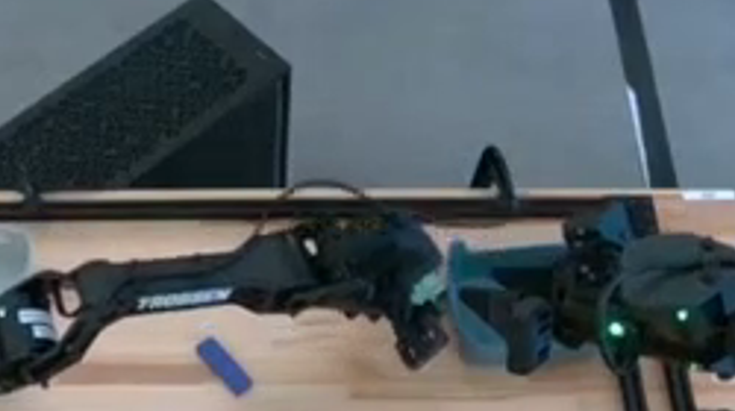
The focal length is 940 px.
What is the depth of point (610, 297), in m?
0.71
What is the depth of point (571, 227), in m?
0.72
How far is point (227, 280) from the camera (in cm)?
86.3
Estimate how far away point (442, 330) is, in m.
0.97
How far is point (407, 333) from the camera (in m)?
0.99
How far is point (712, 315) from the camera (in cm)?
63.6
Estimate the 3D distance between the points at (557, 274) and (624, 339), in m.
0.11
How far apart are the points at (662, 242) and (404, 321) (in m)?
0.38
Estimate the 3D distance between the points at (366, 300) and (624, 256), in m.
0.30
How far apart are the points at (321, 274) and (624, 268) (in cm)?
30.7
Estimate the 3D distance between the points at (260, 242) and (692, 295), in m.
0.40
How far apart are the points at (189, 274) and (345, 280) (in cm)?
15.2
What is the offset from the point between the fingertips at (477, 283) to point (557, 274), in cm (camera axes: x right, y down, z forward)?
6.4, -0.7, -1.6
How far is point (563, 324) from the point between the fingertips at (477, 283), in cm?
9.8
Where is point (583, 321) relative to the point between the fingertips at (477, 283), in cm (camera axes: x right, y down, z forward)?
6.2, 3.5, -8.6
